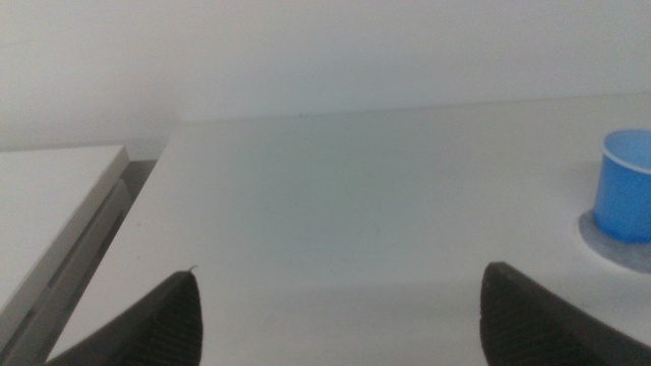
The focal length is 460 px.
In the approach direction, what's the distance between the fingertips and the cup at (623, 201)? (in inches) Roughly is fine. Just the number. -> 9
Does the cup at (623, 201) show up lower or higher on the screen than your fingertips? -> higher
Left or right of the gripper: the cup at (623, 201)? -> right
